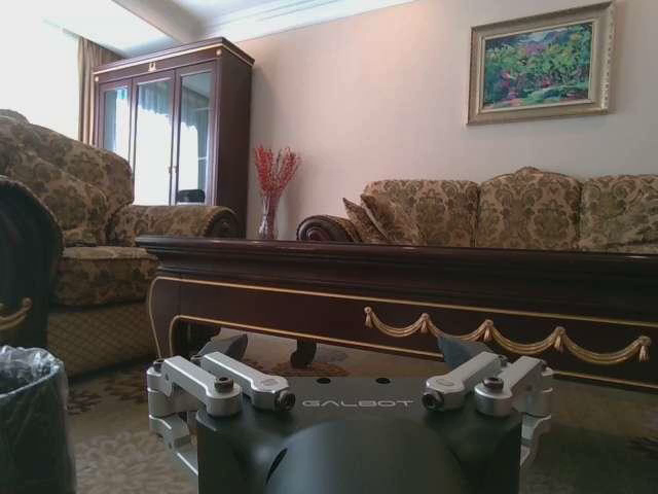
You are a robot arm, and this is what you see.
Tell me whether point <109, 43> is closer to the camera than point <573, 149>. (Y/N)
N
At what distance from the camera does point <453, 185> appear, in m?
2.48 meters
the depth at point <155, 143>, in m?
3.48 meters
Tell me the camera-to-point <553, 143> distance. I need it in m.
2.49 meters
